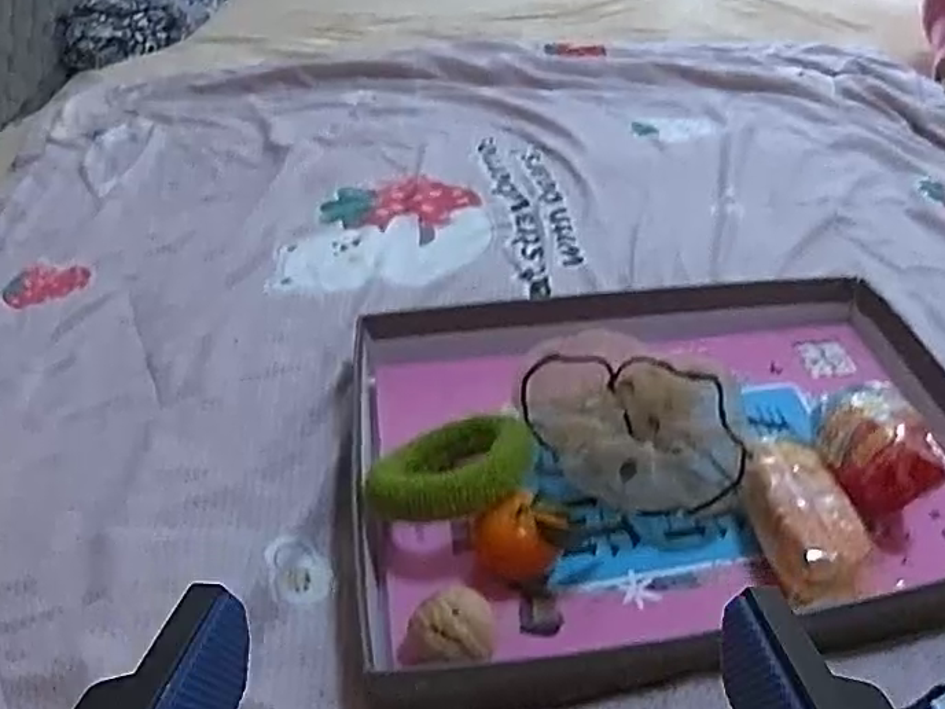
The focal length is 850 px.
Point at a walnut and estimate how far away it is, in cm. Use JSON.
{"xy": [448, 624], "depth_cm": 29.9}
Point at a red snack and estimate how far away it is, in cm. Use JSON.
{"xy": [885, 449], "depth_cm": 33.9}
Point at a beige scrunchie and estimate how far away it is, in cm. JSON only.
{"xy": [631, 425], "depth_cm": 38.6}
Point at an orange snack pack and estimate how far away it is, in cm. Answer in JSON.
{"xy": [805, 521], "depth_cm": 32.9}
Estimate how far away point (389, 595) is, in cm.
34.0
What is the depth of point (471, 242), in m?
0.569
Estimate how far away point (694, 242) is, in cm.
57.0
